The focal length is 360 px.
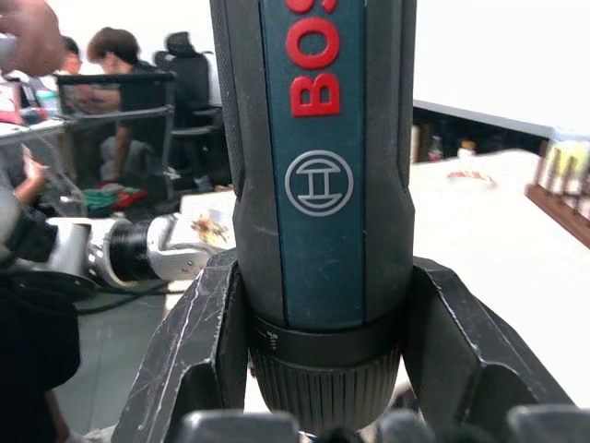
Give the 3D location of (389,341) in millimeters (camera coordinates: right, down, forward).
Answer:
(21, 27, 78)

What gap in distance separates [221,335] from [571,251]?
0.575m

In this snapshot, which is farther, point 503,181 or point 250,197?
point 503,181

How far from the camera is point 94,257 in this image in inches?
12.86

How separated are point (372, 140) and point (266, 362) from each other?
5.3 cm

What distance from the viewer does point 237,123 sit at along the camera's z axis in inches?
2.58

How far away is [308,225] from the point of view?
66 millimetres

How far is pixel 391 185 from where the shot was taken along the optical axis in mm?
66

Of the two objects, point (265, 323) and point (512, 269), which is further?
point (512, 269)

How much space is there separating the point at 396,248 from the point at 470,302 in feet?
0.054

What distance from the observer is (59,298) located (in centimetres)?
33.1

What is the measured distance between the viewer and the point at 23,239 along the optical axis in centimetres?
30.4

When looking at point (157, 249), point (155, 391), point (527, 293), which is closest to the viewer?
point (155, 391)

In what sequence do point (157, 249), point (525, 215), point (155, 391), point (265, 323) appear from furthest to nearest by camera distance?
point (525, 215), point (157, 249), point (265, 323), point (155, 391)

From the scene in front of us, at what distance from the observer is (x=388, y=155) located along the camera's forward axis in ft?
0.212

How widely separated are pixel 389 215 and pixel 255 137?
2.8 cm

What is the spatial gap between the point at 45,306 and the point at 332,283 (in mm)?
364

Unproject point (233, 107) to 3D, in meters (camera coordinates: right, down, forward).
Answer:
(-0.011, -0.020, 0.065)

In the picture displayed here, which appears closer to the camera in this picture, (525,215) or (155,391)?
(155,391)

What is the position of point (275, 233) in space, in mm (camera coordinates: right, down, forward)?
(-4, 3, 67)

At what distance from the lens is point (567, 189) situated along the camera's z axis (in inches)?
24.45

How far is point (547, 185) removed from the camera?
644 millimetres

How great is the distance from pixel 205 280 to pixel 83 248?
306mm
